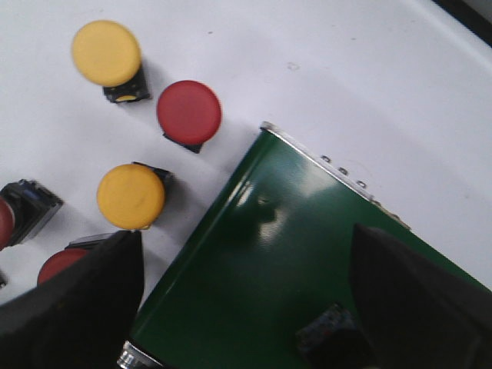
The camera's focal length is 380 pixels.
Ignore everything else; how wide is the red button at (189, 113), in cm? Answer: 4 cm.
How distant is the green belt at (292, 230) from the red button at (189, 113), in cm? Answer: 9 cm.
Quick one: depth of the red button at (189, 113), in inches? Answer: 9 in.
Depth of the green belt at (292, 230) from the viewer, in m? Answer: 0.23 m.
